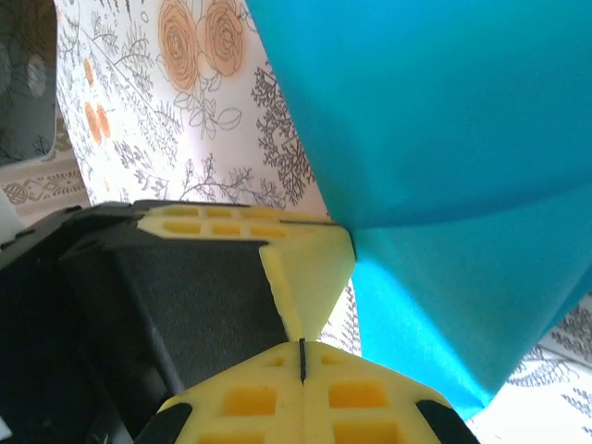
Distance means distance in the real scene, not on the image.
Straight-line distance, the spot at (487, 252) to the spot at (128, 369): 3.7 inches.
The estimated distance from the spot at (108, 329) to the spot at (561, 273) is 4.1 inches.
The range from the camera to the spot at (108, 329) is 3.5 inches.
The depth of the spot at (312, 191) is 5.0 inches.
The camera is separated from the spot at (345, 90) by 4.0 inches.
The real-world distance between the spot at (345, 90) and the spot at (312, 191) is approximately 1.5 inches.
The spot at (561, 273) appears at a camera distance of 2.9 inches.
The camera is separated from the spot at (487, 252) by 3.3 inches.
